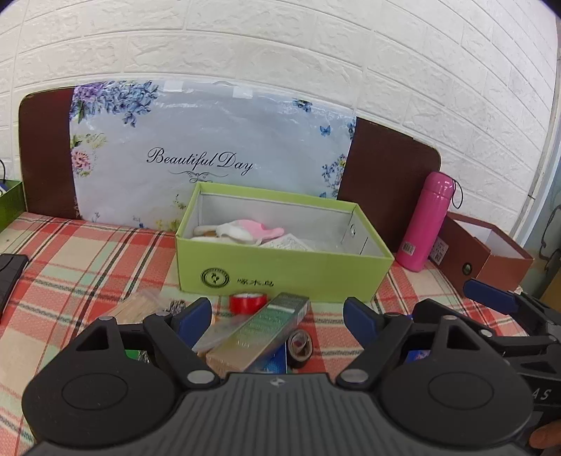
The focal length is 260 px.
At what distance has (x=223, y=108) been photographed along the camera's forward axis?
35.4cm

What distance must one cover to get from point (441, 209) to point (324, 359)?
1.163ft

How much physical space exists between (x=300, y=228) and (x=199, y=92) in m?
0.29

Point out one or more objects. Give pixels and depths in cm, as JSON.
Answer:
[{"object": "plaid cloth", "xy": [70, 253], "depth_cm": 32.3}]

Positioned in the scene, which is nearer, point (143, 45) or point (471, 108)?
point (143, 45)

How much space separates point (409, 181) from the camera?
45.7 centimetres

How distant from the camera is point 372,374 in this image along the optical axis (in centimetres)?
6.0

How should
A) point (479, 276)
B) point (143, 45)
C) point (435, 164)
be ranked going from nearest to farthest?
1. point (143, 45)
2. point (479, 276)
3. point (435, 164)

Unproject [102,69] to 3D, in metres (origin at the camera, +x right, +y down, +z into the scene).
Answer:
(-0.296, -0.285, 0.297)

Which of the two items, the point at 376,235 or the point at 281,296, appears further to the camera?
the point at 376,235

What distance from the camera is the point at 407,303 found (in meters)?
0.39

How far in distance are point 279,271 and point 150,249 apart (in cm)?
21.6

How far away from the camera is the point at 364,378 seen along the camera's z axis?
58 mm

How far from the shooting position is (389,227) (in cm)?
50.8

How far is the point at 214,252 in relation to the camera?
29.3cm

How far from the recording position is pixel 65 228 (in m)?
0.37

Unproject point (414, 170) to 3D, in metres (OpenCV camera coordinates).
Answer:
(0.268, -0.130, 0.447)

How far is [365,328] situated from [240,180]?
0.35 m
